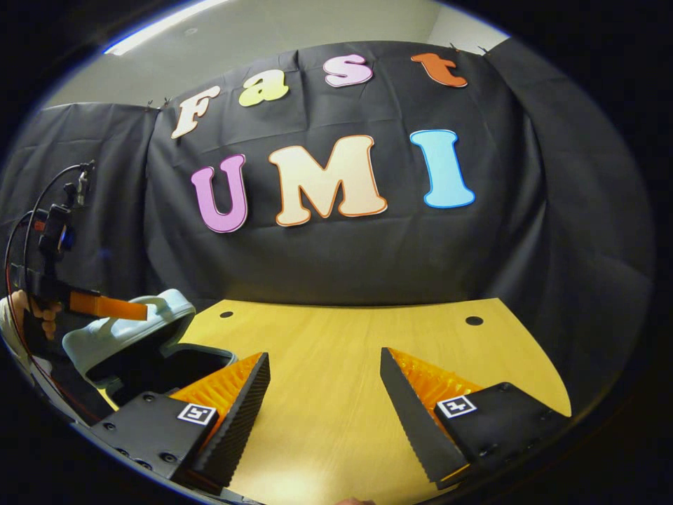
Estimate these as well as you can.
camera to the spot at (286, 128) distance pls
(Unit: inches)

26.5

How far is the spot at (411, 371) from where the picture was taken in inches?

4.3

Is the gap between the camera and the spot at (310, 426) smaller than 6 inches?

No.

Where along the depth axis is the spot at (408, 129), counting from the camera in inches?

24.1

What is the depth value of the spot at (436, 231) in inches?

25.7

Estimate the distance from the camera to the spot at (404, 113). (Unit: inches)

23.8

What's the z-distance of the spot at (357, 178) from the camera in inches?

26.1

